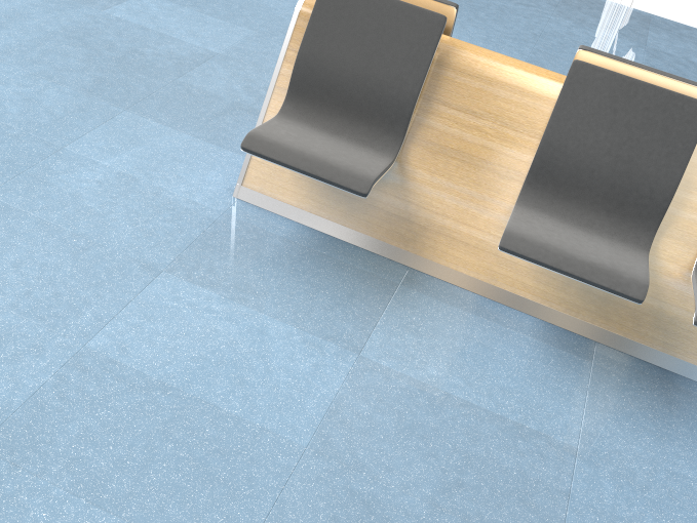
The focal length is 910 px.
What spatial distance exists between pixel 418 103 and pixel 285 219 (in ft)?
2.27

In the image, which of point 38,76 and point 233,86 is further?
point 233,86

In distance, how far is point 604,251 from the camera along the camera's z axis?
3179mm

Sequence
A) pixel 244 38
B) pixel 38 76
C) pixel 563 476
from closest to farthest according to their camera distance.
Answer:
1. pixel 563 476
2. pixel 38 76
3. pixel 244 38

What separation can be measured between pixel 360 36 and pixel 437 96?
367 mm

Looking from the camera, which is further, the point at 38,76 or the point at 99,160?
the point at 38,76

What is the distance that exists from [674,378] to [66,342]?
2.13m

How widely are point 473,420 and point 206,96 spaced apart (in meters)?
2.25

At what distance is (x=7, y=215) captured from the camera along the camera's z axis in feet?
10.4

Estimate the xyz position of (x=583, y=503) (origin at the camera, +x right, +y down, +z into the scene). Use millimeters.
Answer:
(678, 699, 2713)

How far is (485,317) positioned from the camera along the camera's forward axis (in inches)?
133

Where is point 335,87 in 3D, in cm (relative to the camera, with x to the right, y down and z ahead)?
(-5, -66, 344)

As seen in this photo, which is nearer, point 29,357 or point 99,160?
point 29,357

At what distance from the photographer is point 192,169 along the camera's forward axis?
3757mm

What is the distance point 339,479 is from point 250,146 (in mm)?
1254

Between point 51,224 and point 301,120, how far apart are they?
3.32 feet

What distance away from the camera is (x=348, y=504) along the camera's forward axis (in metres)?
2.47

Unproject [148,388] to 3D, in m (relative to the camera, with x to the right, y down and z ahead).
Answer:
(-0.58, 0.37, 2.64)

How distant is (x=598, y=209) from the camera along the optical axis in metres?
3.33

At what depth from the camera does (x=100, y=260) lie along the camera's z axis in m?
3.08

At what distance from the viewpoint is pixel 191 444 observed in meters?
2.50

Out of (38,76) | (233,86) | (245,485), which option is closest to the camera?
(245,485)

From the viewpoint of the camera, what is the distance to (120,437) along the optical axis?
2457 millimetres
